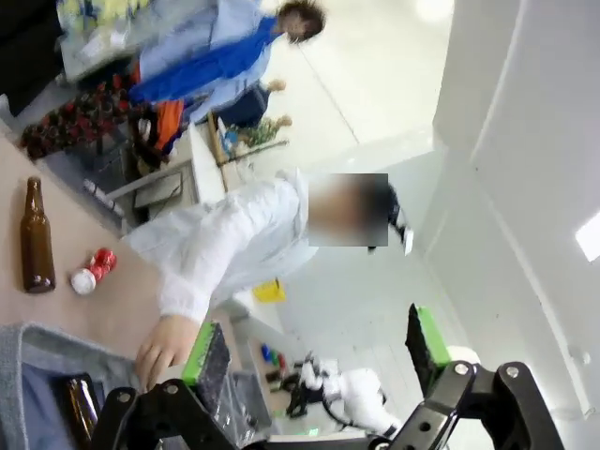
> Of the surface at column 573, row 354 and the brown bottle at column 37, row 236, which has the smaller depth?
The brown bottle at column 37, row 236.
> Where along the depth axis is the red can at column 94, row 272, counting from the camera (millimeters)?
That's 540 millimeters.
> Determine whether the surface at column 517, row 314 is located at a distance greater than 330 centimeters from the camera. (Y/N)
N.
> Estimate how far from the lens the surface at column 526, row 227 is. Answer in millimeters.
It's 1917 millimeters away.
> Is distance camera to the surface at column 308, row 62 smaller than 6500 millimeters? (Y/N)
Y.
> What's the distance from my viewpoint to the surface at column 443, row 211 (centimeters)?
The depth is 317.3 centimeters.
